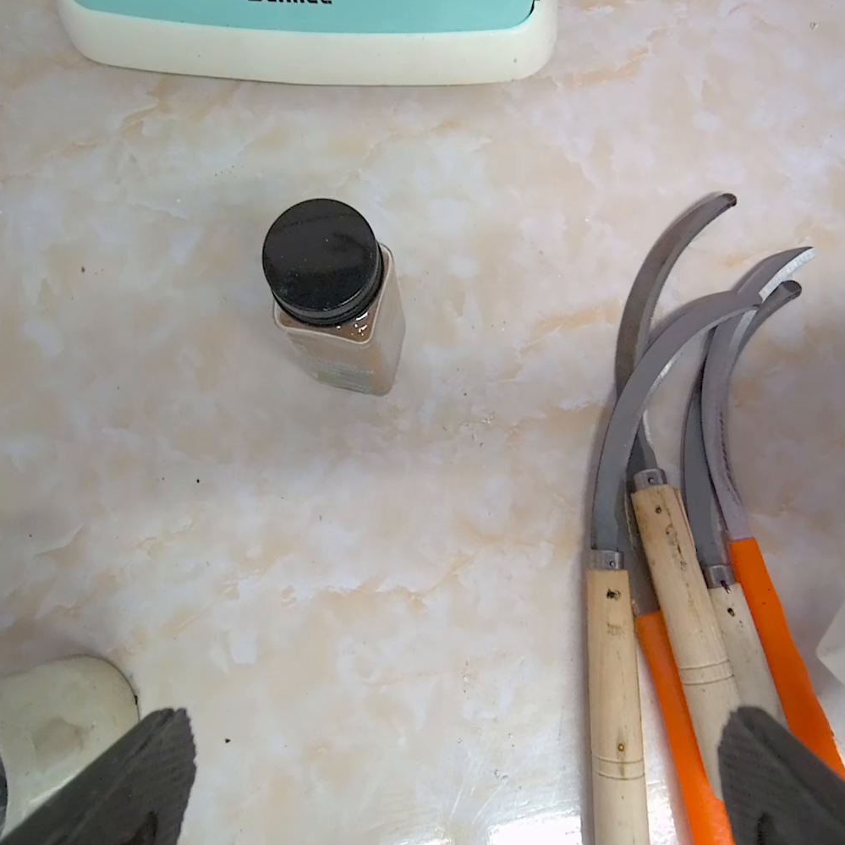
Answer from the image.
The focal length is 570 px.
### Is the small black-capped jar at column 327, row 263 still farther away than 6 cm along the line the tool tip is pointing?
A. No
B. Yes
B

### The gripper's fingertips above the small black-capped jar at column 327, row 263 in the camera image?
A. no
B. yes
A

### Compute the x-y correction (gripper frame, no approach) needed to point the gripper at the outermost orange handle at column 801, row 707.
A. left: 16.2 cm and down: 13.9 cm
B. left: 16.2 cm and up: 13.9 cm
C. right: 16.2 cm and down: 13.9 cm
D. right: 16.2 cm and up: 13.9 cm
C

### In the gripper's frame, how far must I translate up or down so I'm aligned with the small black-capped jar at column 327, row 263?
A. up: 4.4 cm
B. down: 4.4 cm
A

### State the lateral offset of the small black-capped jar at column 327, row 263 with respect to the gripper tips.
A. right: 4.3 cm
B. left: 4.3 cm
B

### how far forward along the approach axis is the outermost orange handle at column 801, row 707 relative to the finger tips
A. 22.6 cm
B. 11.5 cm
B

